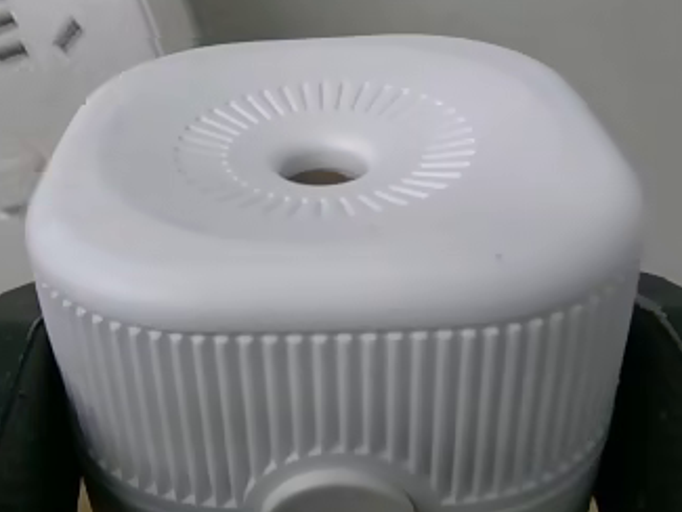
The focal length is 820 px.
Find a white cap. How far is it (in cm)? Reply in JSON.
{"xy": [334, 263], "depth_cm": 6.2}
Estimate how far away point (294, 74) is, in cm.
9.8
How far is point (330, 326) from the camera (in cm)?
6.1
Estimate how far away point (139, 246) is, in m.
0.065
